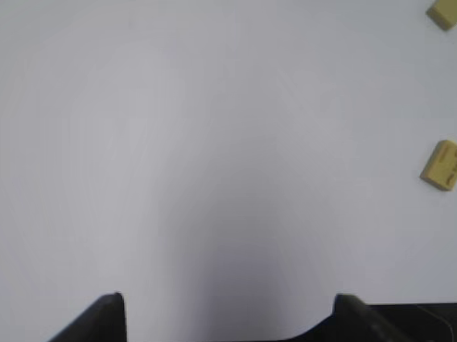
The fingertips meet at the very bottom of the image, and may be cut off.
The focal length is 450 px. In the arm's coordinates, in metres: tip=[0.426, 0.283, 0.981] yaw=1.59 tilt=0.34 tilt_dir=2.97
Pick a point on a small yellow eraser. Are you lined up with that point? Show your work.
Small yellow eraser: at (446, 164)
Going straight down, the gripper lands at: (202, 240)
Error right in the picture ≈ 0.173 m
Error up in the picture ≈ 0.058 m
Picture right, in the arm's axes = (cos(yaw), sin(yaw)) = (cos(1.59), sin(1.59)) = (-0.019, 1.000)
Picture up, in the arm's axes = (-sin(yaw), cos(yaw)) = (-1.000, -0.019)
Move = error right · picture right + error up · picture up = 0.173 · (-0.019, 1.000) + 0.058 · (-1.000, -0.019) = (-0.061, 0.172) m
Goal = tip + move = (0.426, 0.283) + (-0.061, 0.172) = (0.365, 0.455) m
Length of the move = √((-0.061)² + 0.172²) = 0.182 m
Lined up (within 0.02 m)? 0.182 ≥ 0.02, so no
